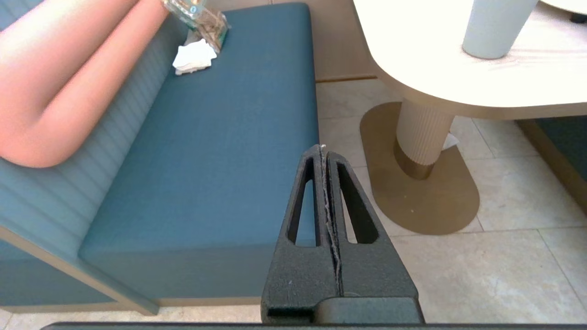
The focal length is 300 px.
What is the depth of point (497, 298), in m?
0.92
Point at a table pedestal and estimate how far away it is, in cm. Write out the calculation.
Location: (423, 184)
Edge pixels: (370, 180), (461, 157)
Size in pixels = √((461 - 370)² + (180 - 157)²) = 94 px
True size ≈ 40.8 cm
Distance from the camera = focal length · true size / size in pixels = 300 · 40.8 / 94 = 130.2 cm
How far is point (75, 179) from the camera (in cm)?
62.3
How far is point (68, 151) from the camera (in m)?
0.57
